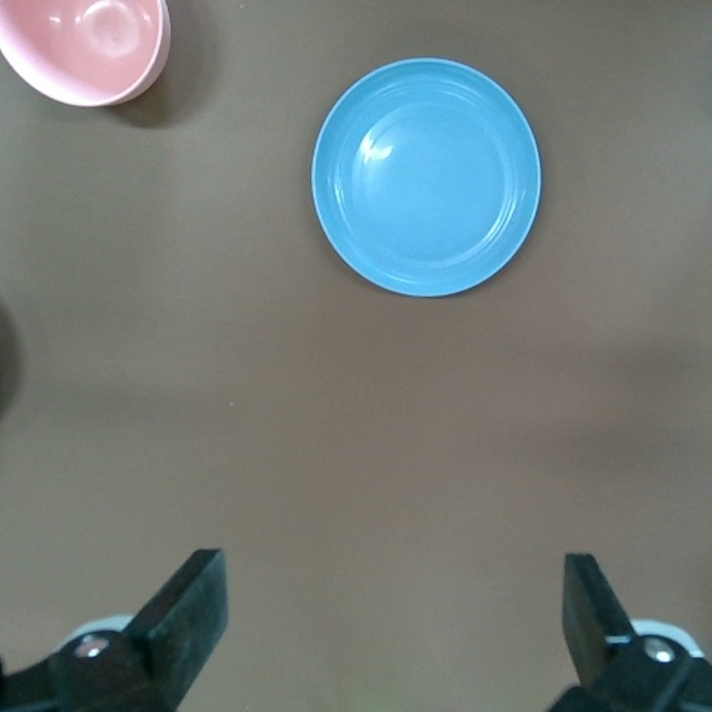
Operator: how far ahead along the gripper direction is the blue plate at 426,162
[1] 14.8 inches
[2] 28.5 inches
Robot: [1]
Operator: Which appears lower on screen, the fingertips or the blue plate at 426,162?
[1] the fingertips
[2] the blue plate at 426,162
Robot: [1]
